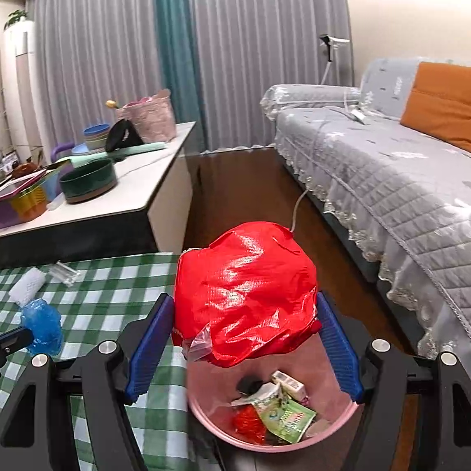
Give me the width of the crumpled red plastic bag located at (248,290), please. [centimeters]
Just about 6.7 centimeters.
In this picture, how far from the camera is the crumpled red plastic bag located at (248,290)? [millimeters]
Maybe 105 millimeters.
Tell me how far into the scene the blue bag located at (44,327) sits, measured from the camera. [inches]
The depth is 7.1 inches.
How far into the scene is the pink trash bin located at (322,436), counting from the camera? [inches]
Roughly 8.0 inches from the viewpoint.
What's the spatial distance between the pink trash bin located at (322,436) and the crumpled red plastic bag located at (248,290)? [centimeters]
Around 23.7 centimeters, point to point.
